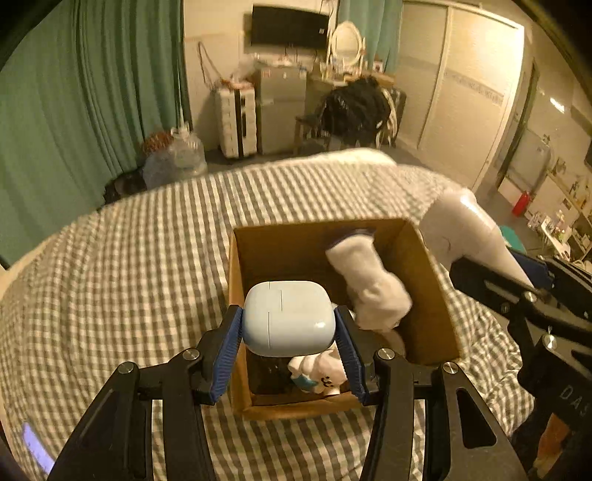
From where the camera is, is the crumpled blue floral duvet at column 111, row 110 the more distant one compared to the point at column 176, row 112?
I'd need a view that shows the crumpled blue floral duvet, and this one doesn't.
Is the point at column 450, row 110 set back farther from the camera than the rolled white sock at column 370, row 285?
yes
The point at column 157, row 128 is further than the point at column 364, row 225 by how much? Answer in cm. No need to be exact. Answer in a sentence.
Depth difference is 140cm.
